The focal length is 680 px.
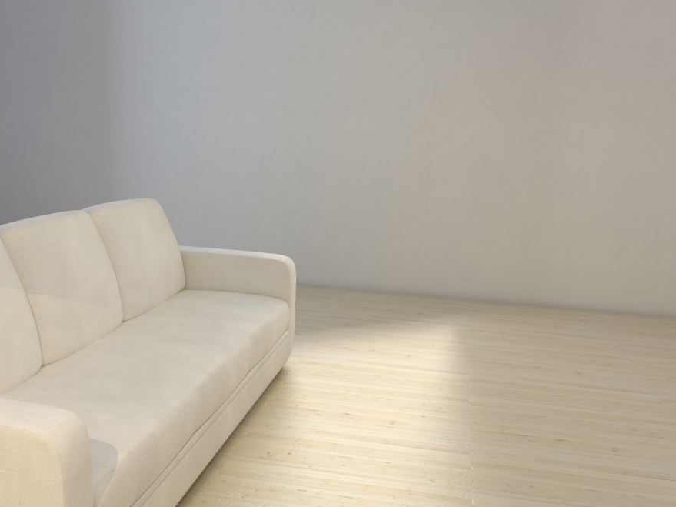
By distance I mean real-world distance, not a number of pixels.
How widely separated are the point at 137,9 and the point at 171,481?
13.6ft

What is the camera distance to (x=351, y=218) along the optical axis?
518cm

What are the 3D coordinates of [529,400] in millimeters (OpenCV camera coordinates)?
(905, 695, 3244)

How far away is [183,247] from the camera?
3.59 metres

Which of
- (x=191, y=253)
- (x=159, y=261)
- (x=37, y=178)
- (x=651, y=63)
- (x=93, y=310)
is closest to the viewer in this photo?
(x=93, y=310)

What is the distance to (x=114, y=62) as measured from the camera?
530 centimetres

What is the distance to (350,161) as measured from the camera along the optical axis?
5105 mm

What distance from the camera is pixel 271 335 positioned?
10.1 feet

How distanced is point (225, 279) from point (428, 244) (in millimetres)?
2044

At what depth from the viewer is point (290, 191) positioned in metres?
5.23

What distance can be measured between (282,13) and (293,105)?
2.19ft

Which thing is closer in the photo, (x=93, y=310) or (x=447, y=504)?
(x=447, y=504)

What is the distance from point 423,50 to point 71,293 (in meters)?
3.27

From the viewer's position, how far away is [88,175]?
5505mm

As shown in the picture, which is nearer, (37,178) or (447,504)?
(447,504)

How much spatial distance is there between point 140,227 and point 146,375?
40.1 inches

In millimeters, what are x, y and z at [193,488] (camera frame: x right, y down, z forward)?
(-496, 804, 2330)

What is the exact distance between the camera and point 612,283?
4923mm

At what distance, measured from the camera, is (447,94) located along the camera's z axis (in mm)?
4895

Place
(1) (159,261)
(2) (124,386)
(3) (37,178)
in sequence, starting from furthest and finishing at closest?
(3) (37,178)
(1) (159,261)
(2) (124,386)

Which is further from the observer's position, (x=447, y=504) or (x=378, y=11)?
(x=378, y=11)

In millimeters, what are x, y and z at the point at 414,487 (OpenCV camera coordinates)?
(268, 824, 2410)

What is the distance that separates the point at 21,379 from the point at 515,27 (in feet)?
12.9
